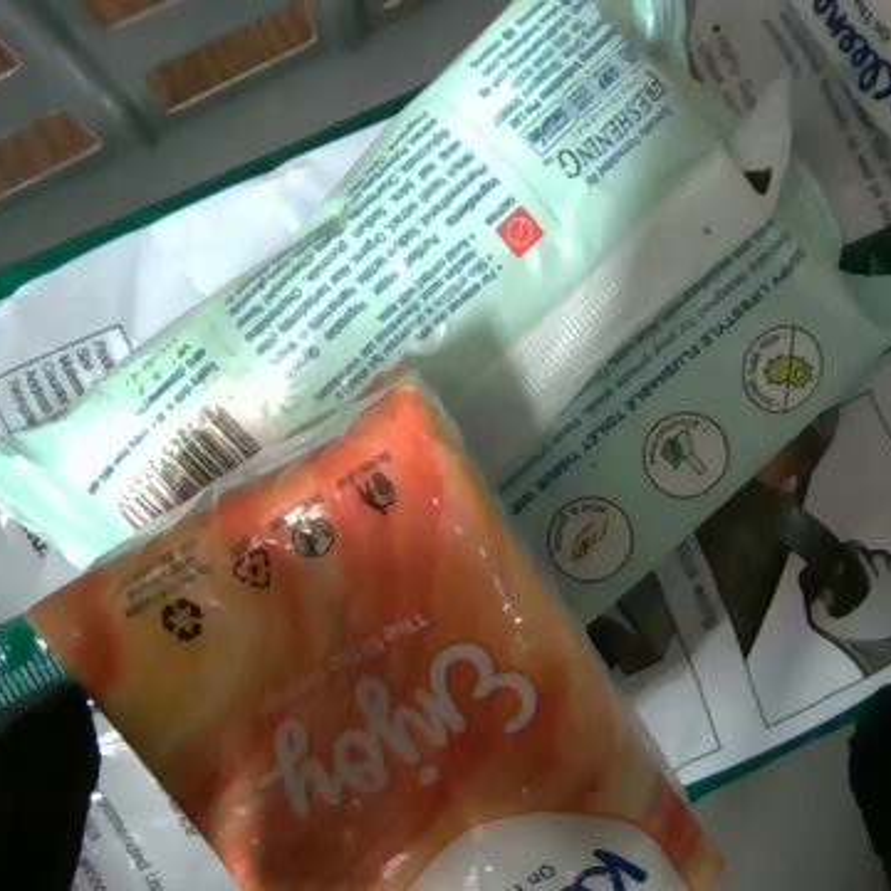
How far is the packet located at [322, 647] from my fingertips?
2.1 cm

